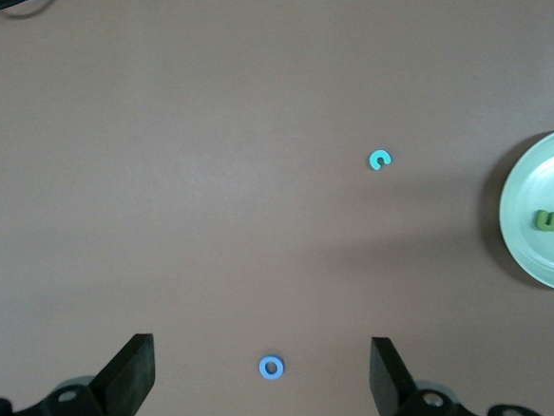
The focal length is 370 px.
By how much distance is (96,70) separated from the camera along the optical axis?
1.635 feet

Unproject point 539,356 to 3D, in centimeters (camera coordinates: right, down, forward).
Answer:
(33.6, 19.0, 45.5)

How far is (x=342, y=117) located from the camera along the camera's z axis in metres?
0.464

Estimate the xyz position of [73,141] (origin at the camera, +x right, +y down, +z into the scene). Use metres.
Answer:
(-0.278, -0.091, 0.509)

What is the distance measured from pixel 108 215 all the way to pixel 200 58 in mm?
244

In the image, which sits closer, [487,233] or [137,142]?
[487,233]

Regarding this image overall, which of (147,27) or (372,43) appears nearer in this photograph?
(372,43)

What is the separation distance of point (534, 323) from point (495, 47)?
1.135 ft

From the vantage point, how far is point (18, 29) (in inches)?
19.98

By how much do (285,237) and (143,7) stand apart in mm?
353

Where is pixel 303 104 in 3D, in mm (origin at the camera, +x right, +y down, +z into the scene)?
(34, -130, 469)

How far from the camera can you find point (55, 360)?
53.8cm

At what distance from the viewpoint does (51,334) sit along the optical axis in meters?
0.536

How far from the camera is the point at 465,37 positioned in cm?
44.0

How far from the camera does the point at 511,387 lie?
46.1 centimetres

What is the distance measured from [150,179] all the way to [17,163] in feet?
0.643

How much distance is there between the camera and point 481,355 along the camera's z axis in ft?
1.521

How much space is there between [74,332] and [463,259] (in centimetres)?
54.6

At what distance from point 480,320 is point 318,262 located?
0.220m

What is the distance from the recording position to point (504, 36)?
0.434 metres
